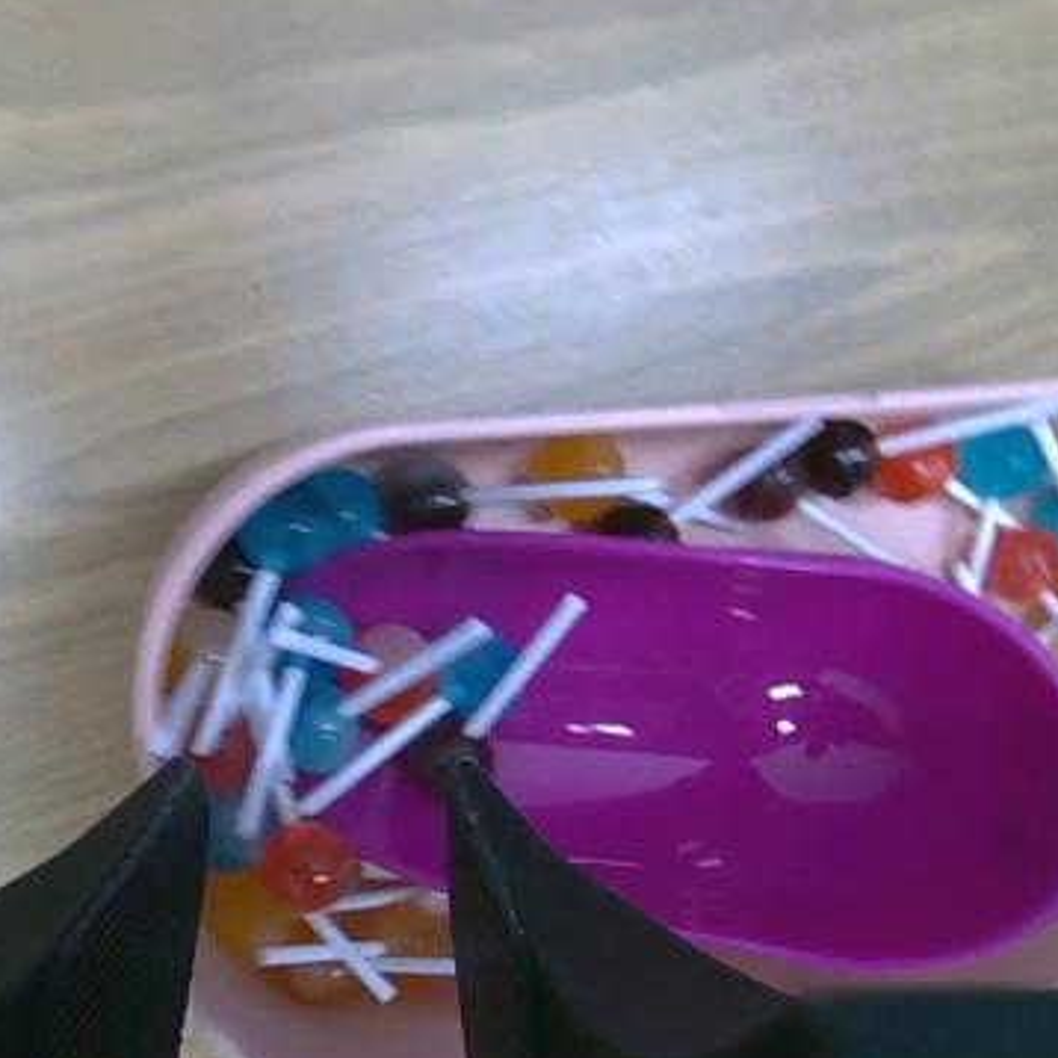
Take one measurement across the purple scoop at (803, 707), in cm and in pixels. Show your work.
Actual size ≈ 5.6 cm
Endpoints: (781, 952), (817, 558)
Size in pixels = sqrt((817 - 781)^2 + (952 - 558)^2) = 396 px
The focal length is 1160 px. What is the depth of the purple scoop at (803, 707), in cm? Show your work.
Distance = focal length * actual size / size in pixels = 1160 * 5.6 / 396 = 16.4 cm
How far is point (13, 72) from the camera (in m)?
0.17
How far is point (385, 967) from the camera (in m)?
0.20
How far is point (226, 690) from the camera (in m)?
0.18
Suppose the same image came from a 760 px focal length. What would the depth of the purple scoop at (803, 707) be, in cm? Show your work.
Distance = focal length * actual size / size in pixels = 760 * 5.6 / 396 = 10.7 cm
